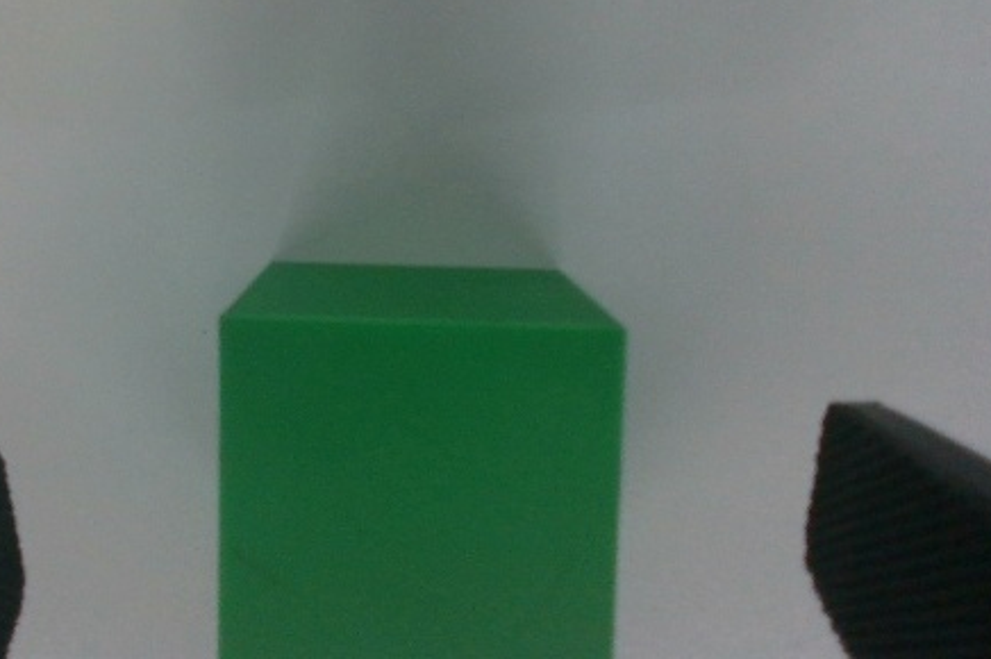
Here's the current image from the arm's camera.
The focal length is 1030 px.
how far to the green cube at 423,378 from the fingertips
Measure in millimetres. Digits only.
20
